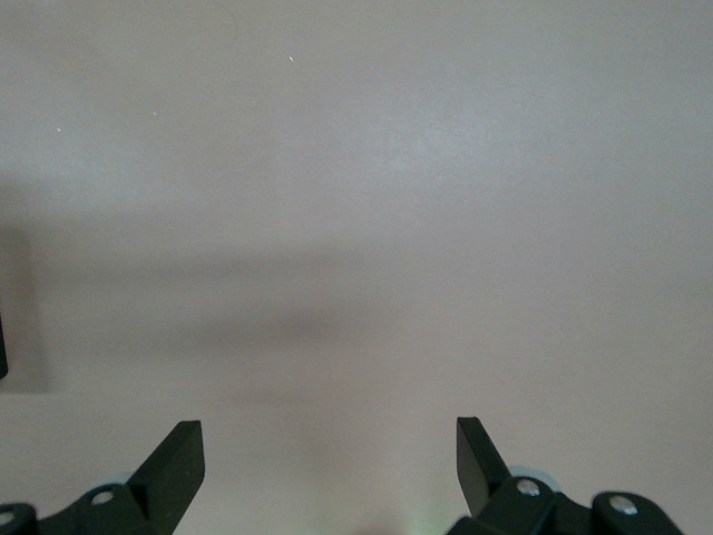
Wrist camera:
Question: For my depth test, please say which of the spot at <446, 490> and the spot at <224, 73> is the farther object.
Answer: the spot at <446, 490>

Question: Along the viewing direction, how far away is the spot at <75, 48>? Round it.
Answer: roughly 57 cm

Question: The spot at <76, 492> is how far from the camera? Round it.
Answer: roughly 70 cm

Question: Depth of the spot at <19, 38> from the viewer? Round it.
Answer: roughly 57 cm

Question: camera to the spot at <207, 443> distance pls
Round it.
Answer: roughly 67 cm

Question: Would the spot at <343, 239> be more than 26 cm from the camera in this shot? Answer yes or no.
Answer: yes

